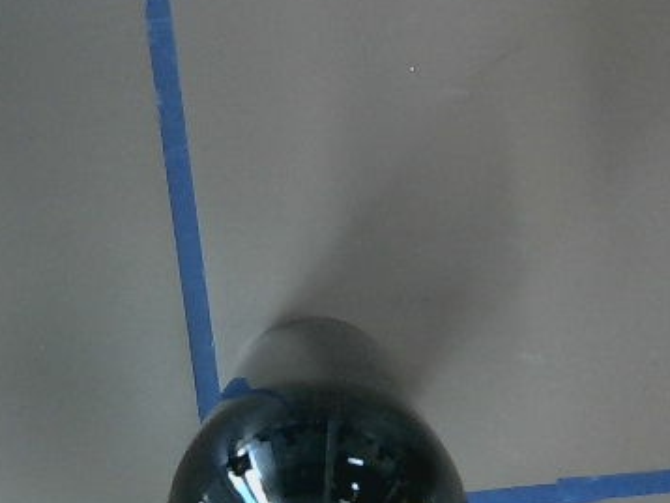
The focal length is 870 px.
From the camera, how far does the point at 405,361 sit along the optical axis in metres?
0.349

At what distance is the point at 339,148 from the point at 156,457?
0.146 m

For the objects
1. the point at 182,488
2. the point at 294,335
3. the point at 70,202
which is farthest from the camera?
the point at 70,202

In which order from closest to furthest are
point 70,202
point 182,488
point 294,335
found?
point 182,488
point 294,335
point 70,202

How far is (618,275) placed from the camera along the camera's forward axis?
0.348m

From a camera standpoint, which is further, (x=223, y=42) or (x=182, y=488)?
(x=223, y=42)

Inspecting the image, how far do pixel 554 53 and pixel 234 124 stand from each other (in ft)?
0.416

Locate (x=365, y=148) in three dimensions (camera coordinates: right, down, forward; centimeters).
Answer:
(1.2, -4.0, 34.4)

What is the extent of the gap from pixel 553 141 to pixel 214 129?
5.22 inches

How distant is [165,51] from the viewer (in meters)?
0.341

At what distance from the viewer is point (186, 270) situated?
0.346 meters

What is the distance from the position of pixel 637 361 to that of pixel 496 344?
0.185 feet

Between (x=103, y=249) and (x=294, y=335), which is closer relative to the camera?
(x=294, y=335)

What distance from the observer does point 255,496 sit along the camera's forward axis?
18.1 cm

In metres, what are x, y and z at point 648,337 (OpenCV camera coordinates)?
(0.125, 0.035, 0.349)

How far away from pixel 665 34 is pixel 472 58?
74 millimetres

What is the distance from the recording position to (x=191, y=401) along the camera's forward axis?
34.9 centimetres

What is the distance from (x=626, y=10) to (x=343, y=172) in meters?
0.124

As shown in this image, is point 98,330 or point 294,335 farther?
point 98,330

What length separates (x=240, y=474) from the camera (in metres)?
0.186

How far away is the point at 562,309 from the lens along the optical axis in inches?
13.72

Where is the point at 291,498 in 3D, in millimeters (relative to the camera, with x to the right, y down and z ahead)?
(-9, 52, 179)

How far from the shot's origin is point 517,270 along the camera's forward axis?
34.7 cm
